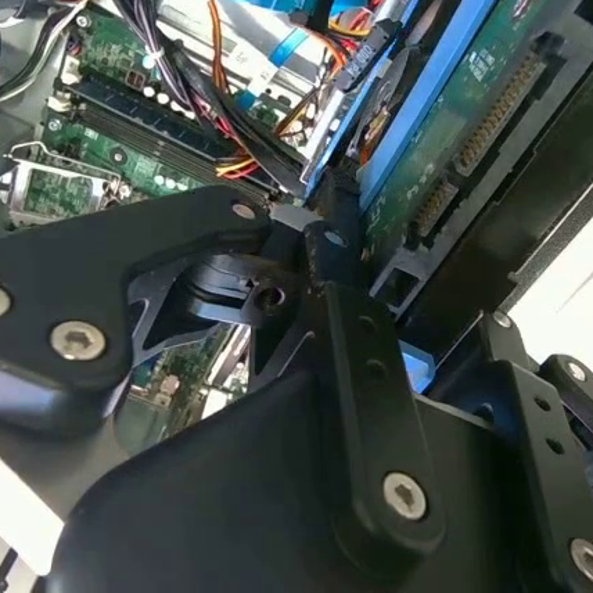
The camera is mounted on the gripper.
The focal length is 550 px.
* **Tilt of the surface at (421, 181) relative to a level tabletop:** 87°
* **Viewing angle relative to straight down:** 36°
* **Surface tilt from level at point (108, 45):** 4°
